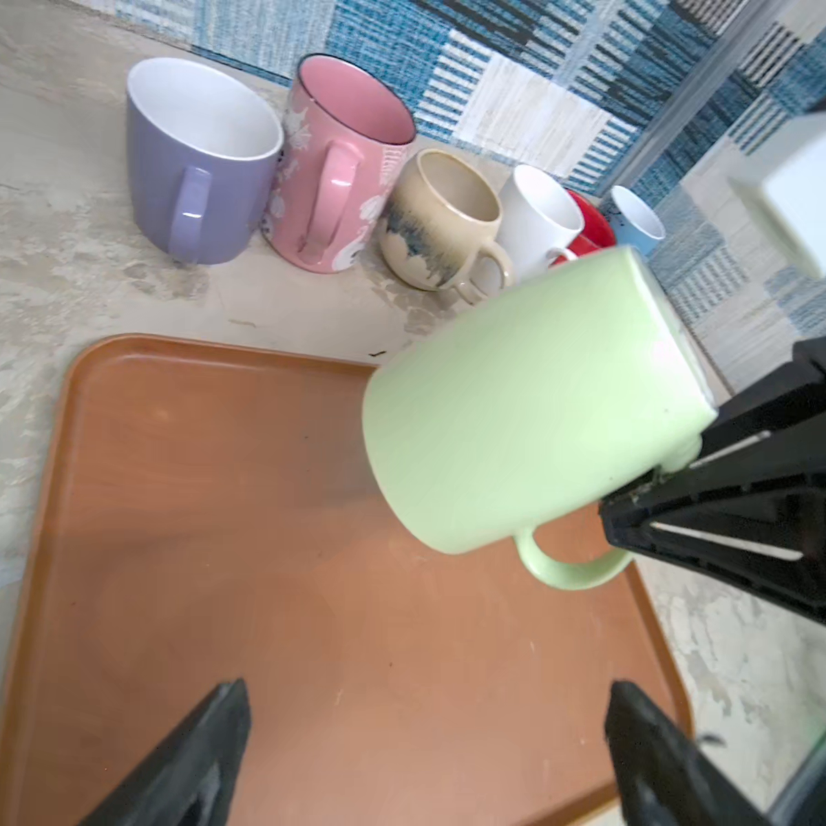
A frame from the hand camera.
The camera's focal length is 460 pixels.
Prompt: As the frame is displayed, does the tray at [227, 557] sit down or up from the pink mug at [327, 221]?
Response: down

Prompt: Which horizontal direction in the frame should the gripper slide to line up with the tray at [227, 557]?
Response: left

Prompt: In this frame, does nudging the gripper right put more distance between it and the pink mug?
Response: yep

